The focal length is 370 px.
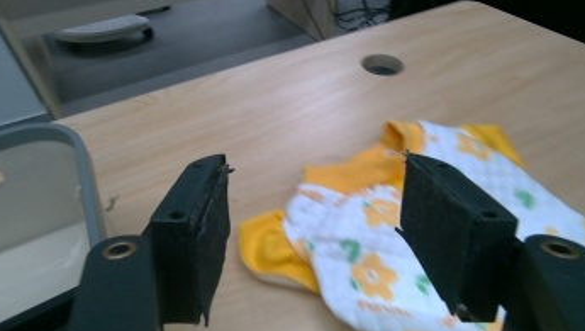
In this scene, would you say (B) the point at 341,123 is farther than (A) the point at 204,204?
Yes

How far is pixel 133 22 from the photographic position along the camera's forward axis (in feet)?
5.228

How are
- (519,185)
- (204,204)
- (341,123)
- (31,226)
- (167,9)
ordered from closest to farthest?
1. (204,204)
2. (31,226)
3. (519,185)
4. (341,123)
5. (167,9)

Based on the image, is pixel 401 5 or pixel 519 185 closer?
pixel 519 185

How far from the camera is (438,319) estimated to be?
0.678 ft

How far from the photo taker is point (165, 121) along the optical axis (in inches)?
14.19

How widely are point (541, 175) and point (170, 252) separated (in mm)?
332

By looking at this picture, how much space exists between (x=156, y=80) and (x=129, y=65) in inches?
7.37

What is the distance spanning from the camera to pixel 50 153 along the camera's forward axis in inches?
8.76

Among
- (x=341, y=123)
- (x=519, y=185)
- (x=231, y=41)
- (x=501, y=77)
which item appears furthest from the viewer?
(x=231, y=41)

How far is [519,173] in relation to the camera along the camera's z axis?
11.07 inches

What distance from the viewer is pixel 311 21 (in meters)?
1.644

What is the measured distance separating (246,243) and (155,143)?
0.150 m

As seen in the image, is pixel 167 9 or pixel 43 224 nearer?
pixel 43 224

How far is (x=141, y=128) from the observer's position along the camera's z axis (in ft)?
1.155

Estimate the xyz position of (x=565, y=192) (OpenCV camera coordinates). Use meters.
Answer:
(0.215, 0.021, 0.297)

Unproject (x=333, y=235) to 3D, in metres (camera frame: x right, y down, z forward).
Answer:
(0.026, 0.045, 0.242)

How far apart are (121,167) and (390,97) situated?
272 millimetres

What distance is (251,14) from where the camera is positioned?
1.835 metres

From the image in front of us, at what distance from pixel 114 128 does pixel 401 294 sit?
0.296 m

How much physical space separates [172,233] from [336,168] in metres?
0.240

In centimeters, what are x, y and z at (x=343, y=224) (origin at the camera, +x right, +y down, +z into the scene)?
(3.3, 3.9, 24.5)

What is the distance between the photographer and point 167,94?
0.394 metres
